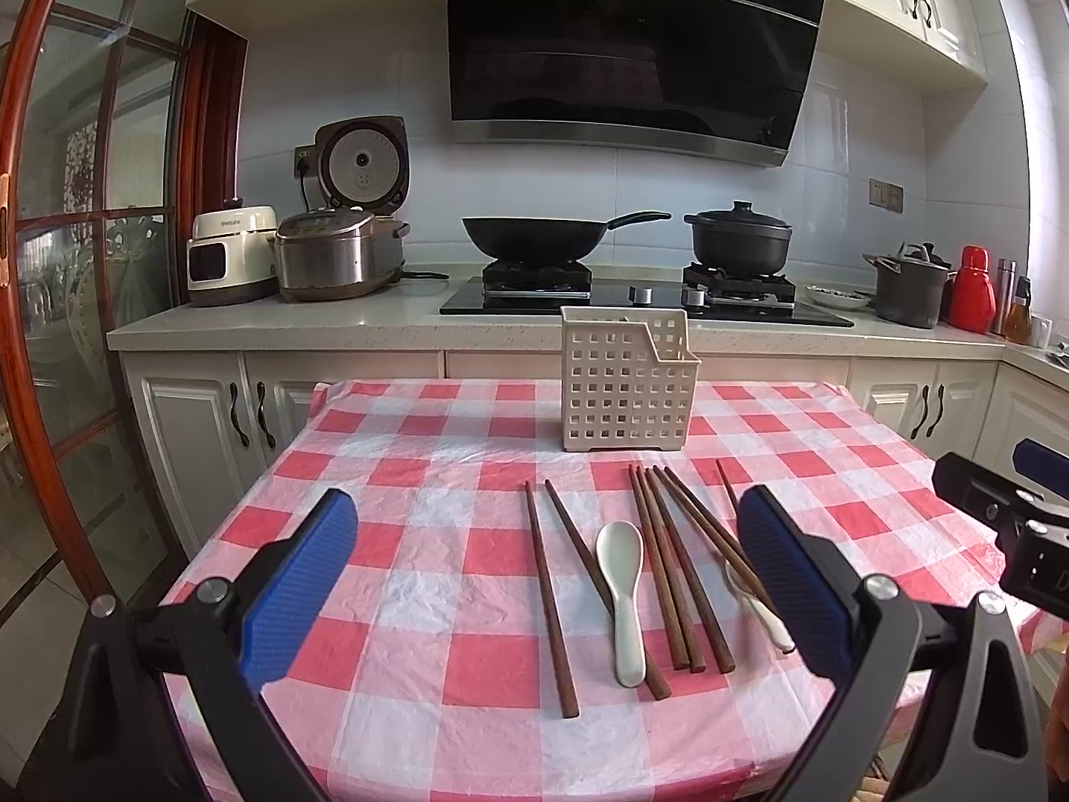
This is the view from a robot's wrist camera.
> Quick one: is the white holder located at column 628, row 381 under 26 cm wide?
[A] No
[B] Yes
B
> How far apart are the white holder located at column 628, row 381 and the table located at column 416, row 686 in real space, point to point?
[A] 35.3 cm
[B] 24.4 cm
A
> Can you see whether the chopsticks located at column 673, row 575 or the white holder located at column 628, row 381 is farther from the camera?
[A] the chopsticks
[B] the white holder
B
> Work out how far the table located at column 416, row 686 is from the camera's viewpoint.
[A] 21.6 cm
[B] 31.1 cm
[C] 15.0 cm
A
